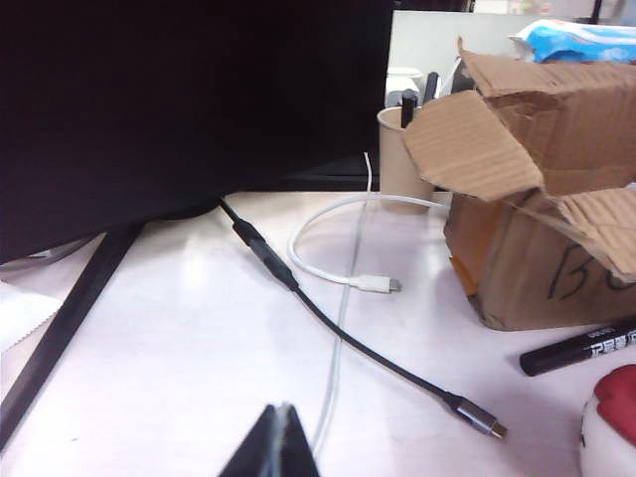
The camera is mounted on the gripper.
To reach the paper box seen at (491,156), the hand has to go right.
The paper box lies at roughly 25.1 cm from the camera.
